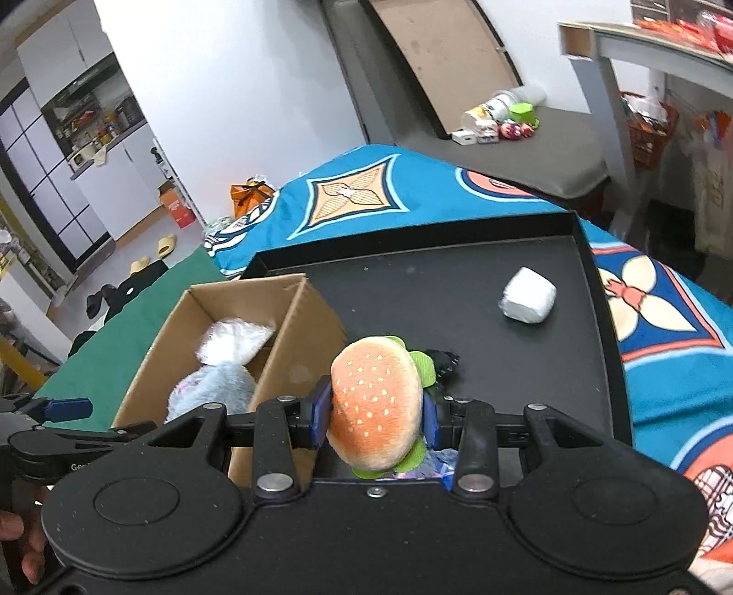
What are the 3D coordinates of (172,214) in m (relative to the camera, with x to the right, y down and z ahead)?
(-1.252, -0.531, 1.773)

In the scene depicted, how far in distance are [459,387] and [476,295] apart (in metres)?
0.096

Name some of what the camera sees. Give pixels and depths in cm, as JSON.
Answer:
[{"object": "plush hamburger", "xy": [374, 403], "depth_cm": 11.4}, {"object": "cardboard box", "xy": [303, 339], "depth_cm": 23.8}, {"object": "blue patterned blanket", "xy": [664, 348], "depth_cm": 21.5}, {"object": "black tray", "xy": [609, 348], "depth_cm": 22.0}]

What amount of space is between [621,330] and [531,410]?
233 millimetres

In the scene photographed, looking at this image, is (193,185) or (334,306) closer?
(334,306)

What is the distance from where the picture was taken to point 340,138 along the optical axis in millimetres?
1544

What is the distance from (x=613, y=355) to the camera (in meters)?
0.212

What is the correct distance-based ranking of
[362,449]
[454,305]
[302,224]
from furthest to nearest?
[302,224]
[454,305]
[362,449]

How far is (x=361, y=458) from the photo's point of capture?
0.362ft

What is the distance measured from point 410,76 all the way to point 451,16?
0.871ft

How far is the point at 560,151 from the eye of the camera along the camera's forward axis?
0.514 meters

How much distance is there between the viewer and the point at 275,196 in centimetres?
61.4

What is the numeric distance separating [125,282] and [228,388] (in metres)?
1.278

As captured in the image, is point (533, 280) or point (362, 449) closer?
point (362, 449)

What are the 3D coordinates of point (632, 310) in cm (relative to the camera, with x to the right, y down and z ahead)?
(23.4, 0.8, 24.9)

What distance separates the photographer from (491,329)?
28.7 cm

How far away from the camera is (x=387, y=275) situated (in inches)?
14.67

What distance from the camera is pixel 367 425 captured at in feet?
0.367
